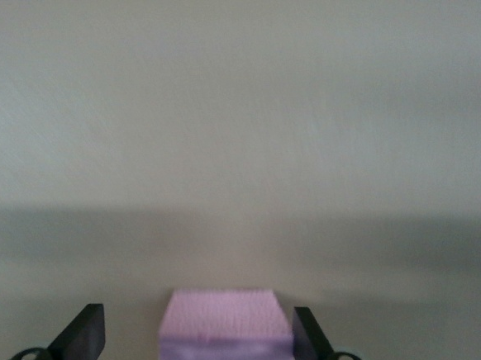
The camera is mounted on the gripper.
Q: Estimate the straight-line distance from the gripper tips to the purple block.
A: 2.2 cm
